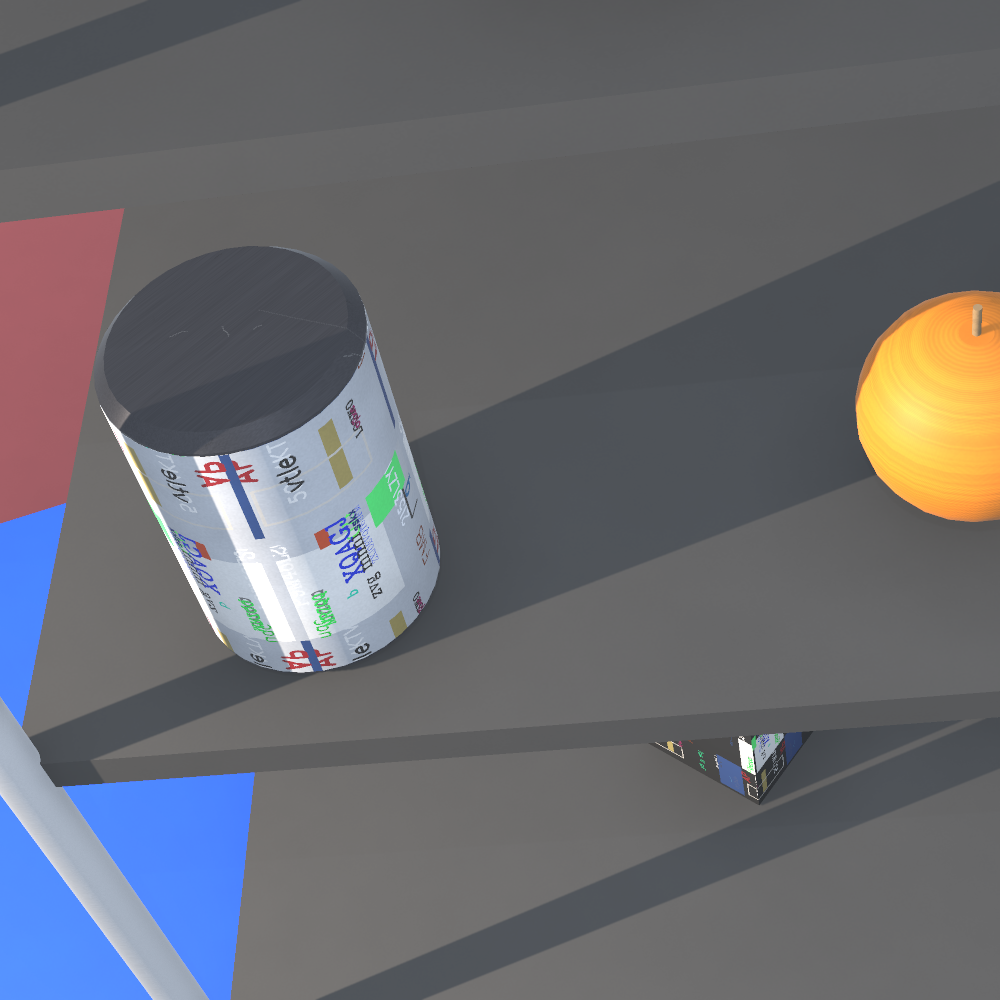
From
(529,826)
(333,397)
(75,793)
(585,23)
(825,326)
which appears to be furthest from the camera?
(75,793)

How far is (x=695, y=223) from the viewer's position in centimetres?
65.4

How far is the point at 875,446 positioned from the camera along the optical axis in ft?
1.762

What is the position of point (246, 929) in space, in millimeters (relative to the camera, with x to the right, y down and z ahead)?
(-102, 172, 766)

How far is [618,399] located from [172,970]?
0.253 metres

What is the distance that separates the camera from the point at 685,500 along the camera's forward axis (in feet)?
1.906

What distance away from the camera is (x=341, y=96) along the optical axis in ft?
1.230

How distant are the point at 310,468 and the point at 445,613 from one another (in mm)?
92

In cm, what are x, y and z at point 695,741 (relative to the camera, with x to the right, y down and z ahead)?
(7.7, 9.6, 75.5)

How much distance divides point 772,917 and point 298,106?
45.1 centimetres

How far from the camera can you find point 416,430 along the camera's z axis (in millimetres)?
617

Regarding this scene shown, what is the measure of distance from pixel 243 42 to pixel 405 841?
1.484 ft

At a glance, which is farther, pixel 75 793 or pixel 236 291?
pixel 75 793

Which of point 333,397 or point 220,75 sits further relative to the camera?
point 333,397

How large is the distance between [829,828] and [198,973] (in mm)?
261

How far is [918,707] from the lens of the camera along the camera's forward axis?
52.9cm

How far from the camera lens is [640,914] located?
29.18 inches

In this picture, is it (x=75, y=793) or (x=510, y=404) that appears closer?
(x=510, y=404)

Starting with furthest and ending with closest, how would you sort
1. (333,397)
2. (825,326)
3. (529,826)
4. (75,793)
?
(75,793) > (529,826) > (825,326) > (333,397)

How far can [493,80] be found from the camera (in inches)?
14.58

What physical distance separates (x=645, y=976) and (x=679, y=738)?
214 mm

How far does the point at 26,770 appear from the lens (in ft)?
1.818

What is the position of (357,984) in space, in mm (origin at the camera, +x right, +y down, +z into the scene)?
(-55, 189, 743)
